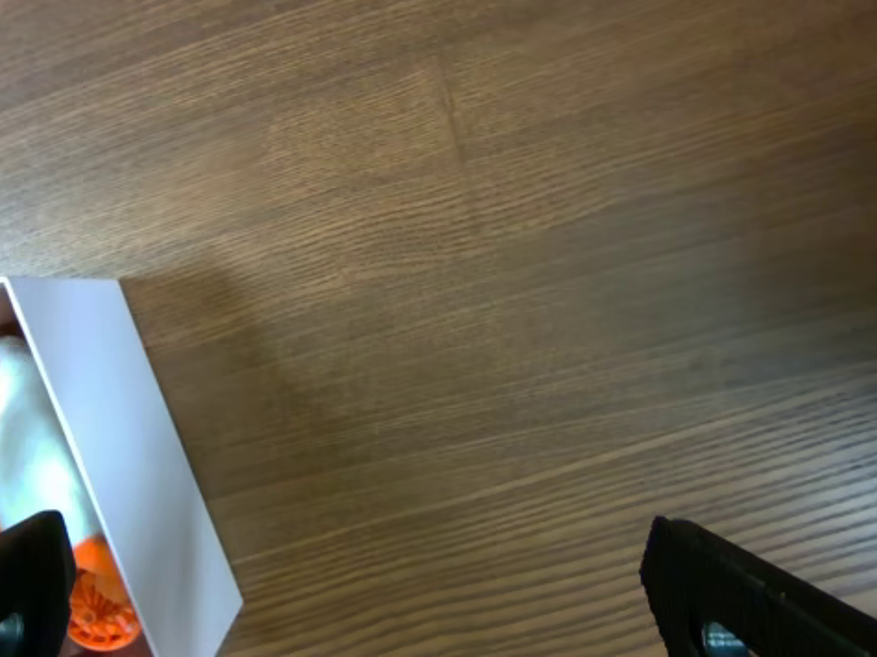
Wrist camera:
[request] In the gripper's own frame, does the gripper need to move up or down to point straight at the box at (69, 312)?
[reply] down
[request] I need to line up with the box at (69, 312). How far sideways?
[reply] left by 0.136 meters
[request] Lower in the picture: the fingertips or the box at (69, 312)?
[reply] the fingertips
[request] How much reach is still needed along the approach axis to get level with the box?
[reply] 0.170 meters
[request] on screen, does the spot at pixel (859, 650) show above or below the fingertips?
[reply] below
